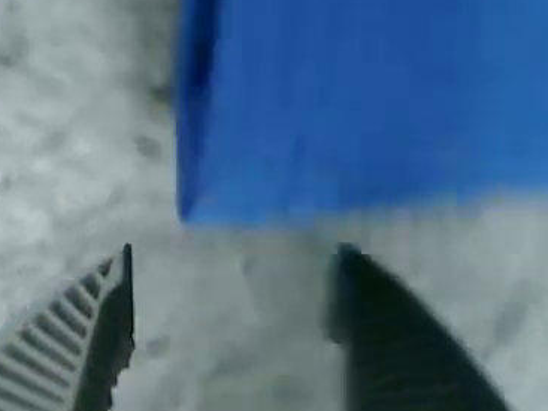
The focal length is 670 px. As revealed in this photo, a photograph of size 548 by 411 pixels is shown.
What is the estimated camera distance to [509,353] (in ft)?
0.647

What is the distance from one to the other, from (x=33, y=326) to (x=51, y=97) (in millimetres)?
60

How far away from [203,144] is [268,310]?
5.1cm

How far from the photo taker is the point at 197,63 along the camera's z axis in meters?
0.143

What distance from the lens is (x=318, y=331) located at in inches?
7.28

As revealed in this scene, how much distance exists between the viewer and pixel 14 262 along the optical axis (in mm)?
161

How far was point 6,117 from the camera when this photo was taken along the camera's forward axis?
143 millimetres

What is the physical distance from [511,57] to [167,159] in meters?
0.078

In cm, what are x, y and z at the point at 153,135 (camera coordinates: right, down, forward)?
(-2.7, -1.6, 15.0)

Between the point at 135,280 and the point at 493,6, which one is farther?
the point at 135,280

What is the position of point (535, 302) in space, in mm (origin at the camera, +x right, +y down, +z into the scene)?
(68, 25, 189)

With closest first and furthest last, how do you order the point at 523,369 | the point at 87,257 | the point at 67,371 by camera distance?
the point at 67,371 → the point at 87,257 → the point at 523,369

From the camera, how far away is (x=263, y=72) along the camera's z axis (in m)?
0.146

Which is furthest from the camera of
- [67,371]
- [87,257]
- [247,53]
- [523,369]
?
[523,369]

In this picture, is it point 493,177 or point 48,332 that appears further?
point 493,177

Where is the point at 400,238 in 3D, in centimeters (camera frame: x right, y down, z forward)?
(3.1, 0.8, 17.4)

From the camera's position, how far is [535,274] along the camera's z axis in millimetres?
184

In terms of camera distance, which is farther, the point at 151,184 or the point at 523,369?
the point at 523,369

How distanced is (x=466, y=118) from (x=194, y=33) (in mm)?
64

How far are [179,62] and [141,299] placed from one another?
64 mm

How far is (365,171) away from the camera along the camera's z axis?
161 mm

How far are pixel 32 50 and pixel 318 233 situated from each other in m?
0.081

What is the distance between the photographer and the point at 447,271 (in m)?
0.180
